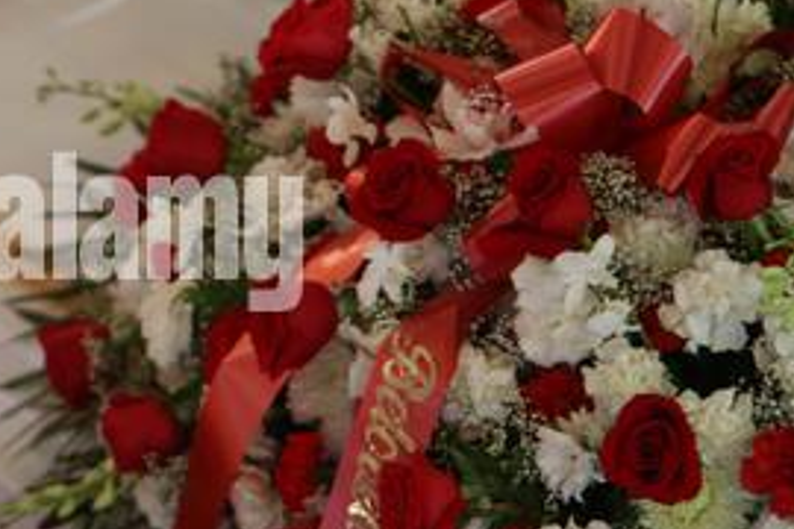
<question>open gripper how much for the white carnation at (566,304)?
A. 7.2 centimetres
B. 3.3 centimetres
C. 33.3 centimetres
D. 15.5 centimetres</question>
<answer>A</answer>
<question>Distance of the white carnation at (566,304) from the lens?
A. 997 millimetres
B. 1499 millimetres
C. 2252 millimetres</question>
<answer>C</answer>
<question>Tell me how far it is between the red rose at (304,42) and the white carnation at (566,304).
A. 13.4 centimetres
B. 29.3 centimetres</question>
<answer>B</answer>
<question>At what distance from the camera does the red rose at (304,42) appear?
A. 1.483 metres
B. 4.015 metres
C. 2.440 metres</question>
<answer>C</answer>
